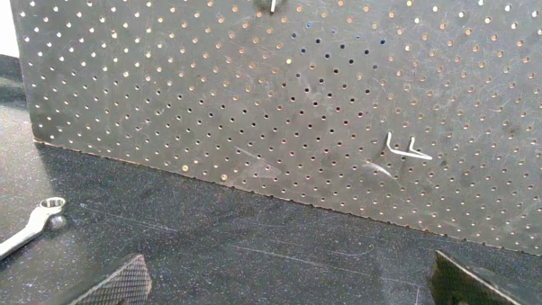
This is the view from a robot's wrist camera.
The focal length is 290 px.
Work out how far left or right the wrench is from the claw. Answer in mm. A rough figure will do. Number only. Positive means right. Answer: -250
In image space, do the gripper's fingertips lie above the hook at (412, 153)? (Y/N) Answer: N.
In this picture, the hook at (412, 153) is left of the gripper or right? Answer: right
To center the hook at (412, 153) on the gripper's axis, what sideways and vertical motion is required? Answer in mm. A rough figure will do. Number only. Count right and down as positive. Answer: (137, 68)
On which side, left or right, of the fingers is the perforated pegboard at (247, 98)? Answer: left
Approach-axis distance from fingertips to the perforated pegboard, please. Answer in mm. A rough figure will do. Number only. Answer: 261
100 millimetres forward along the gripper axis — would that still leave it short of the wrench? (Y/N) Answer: Y.
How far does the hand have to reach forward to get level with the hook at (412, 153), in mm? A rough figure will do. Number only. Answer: 248
